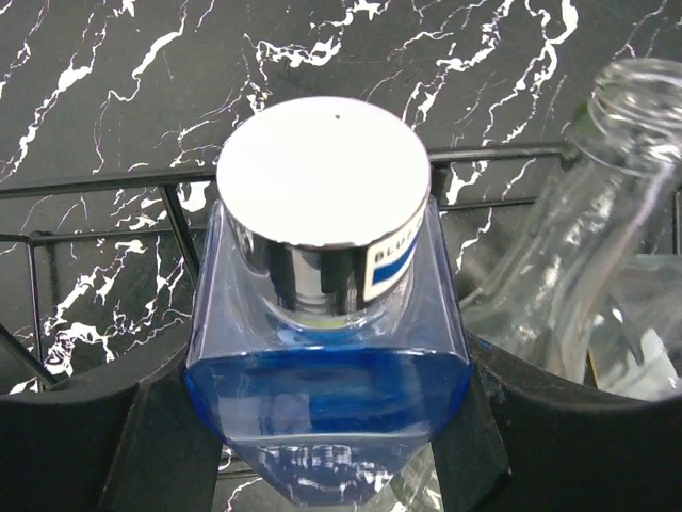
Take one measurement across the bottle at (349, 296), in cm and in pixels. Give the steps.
Physical size ≈ 5.8 cm
Opposite edges: (193, 329), (451, 276)
Size in pixels = √((451 − 193)² + (329 − 276)²) = 263 px
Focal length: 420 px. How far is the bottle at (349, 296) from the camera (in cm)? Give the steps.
Depth = focal length × physical size ÷ size in pixels = 420 × 5.8 ÷ 263 = 9.3 cm
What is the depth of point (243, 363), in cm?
8.5
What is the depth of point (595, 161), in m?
0.106
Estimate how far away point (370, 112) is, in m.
0.073
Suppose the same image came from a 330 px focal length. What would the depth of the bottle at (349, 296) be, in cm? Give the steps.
Depth = focal length × physical size ÷ size in pixels = 330 × 5.8 ÷ 263 = 7.3 cm
